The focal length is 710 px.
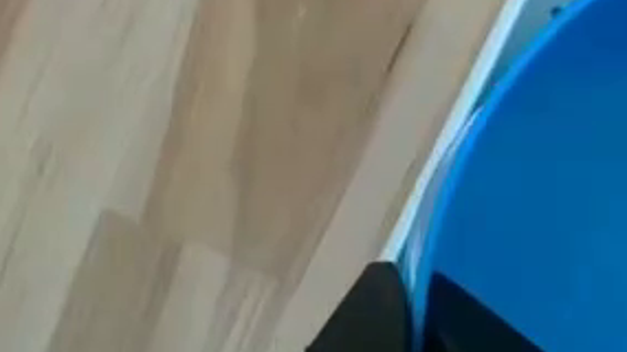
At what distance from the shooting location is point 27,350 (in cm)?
15.6

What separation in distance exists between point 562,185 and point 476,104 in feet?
0.08

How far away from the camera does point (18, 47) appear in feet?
0.45

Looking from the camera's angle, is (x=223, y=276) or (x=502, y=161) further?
(x=223, y=276)

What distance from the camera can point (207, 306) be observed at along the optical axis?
0.15m

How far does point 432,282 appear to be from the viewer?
99 mm

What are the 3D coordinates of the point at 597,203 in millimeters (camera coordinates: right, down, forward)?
(55, 5, 134)

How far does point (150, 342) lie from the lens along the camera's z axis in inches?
6.17

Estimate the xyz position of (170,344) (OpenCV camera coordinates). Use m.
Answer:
(-0.031, 0.037, 0.157)

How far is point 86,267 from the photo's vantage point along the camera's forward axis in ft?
0.49

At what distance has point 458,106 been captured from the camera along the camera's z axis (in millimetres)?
140

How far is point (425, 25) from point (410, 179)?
0.103ft

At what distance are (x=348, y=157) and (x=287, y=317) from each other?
0.126ft

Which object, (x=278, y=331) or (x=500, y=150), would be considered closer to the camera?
(x=500, y=150)

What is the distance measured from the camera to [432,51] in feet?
0.45

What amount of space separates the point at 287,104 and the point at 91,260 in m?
0.05

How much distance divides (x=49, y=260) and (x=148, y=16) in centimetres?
5.5

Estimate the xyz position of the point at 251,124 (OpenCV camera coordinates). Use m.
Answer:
(-0.012, -0.010, 0.142)

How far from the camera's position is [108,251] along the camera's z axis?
15.0cm

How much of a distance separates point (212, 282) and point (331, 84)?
49 millimetres
